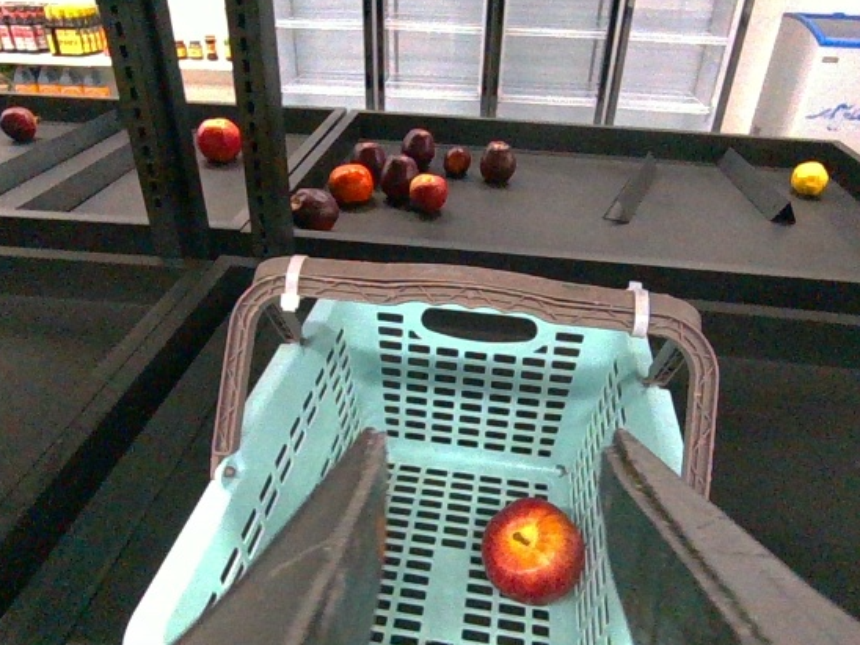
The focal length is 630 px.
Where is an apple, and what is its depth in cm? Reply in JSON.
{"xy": [532, 551], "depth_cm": 48.7}
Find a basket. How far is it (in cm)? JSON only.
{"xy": [451, 386], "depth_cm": 58.7}
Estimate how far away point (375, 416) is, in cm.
61.3
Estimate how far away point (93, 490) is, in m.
0.58
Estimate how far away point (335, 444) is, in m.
0.55
